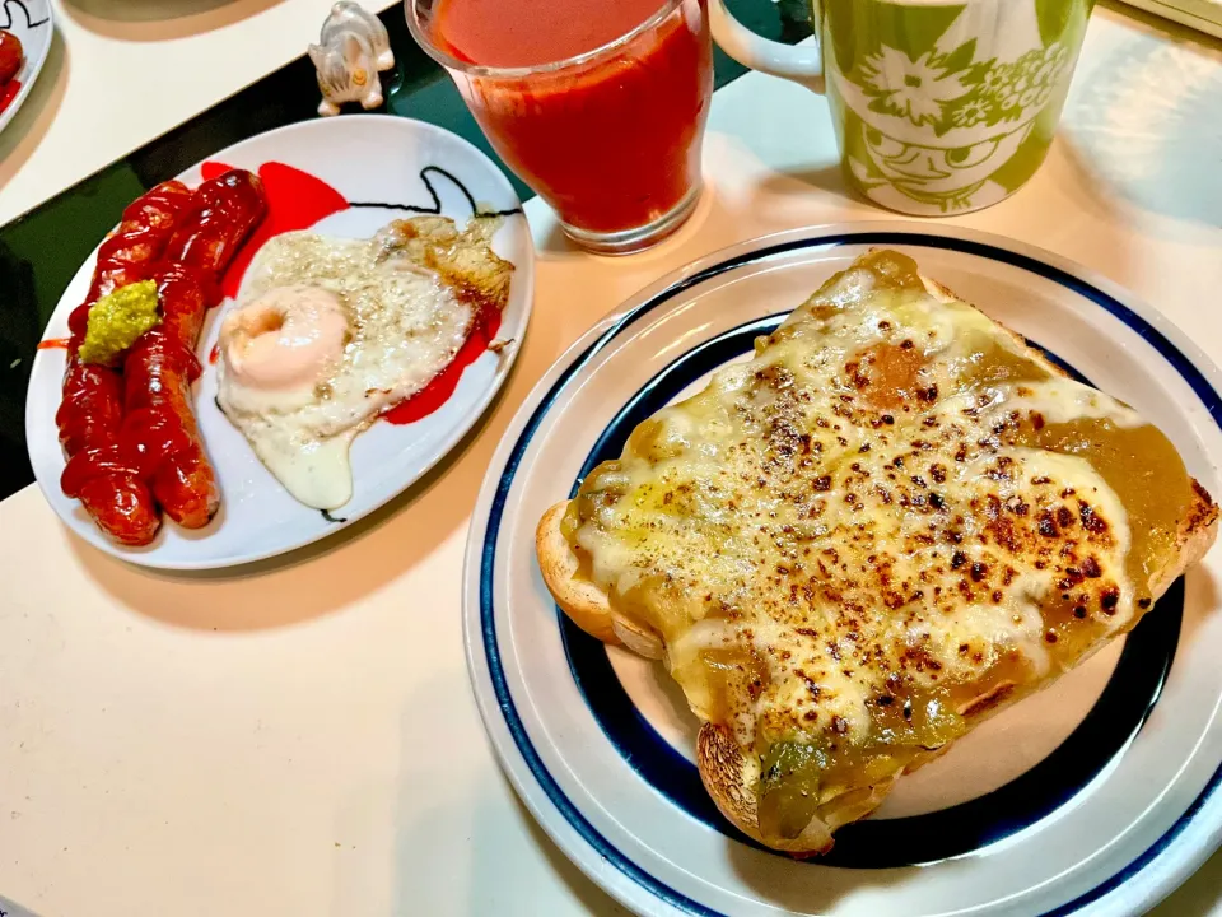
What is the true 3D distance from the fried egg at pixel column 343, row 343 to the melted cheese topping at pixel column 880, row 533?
Roughly 0.189 m in a straight line.
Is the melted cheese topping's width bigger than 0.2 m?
No.
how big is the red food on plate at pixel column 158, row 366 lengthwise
Roughly 0.115 m.
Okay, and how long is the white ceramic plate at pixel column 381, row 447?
Approximately 0.168 m.
